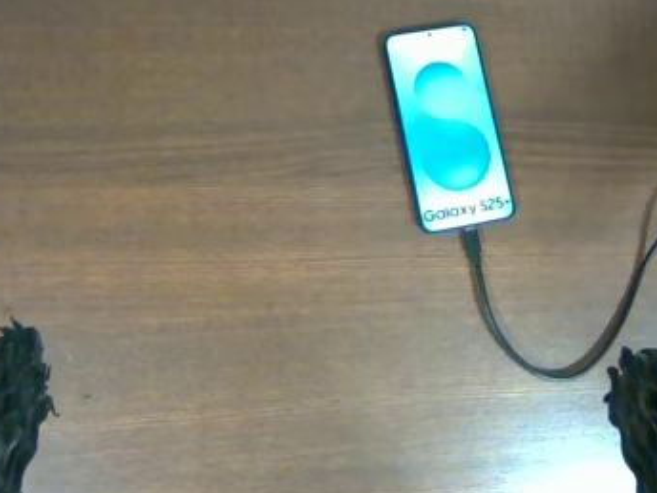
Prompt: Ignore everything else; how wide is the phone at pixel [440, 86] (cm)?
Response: around 7.7 cm

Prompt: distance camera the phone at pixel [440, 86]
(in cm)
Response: around 48.9 cm

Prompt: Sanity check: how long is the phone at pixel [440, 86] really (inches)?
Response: around 6.3 in

